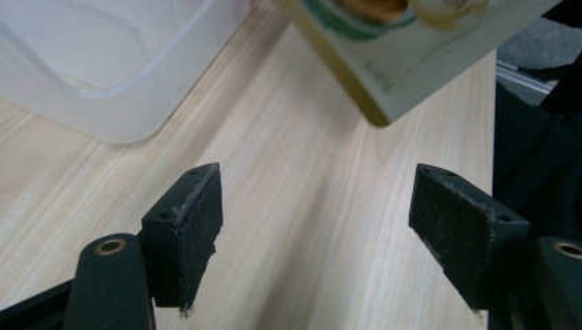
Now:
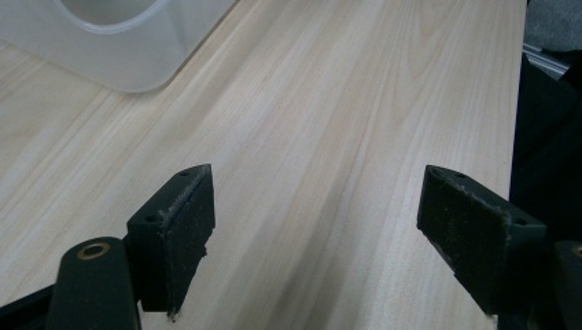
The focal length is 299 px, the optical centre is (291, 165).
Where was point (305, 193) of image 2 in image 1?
[294, 238]
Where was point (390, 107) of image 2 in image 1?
[374, 148]
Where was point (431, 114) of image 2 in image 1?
[413, 153]
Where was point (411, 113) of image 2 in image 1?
[394, 152]
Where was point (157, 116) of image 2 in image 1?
[146, 165]
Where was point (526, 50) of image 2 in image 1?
[503, 68]
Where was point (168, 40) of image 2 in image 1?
[156, 95]
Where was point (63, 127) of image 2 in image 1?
[52, 180]
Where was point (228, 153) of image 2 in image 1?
hidden
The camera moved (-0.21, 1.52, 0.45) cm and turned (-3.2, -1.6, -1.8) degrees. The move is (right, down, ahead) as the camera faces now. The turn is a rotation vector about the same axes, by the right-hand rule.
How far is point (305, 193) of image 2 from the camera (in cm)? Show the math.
In image 1: (294, 238)
Lens distortion: small
With the camera's turn undone = (294, 238) rotated by (3.2, 1.6, 1.8) degrees = (300, 221)
Disparity in y = 221 − 193 = 28 px
Pixels from centre = 221 − 165 = 56 px
Depth = (focal length × move down − pixels from centre × move ahead) ÷ disparity = (299 × 1.52 − 56 × 0.45) ÷ 28 = (454.48 − 25.2) ÷ 28 = 429.28 ÷ 28 = 15.3 cm
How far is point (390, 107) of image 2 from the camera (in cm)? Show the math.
In image 1: (374, 148)
Lens distortion: small
With the camera's turn undone = (374, 148) rotated by (3.2, 1.6, 1.8) degrees = (384, 134)
Disparity in y = 134 − 107 = 27 px
Pixels from centre = 134 − 165 = -31 px
Depth = (focal length × move down − pixels from centre × move ahead) ÷ disparity = (299 × 1.52 − (-31) × 0.45) ÷ 27 = (454.48 − (-13.95)) ÷ 27 = 468.43 ÷ 27 = 17.3 cm
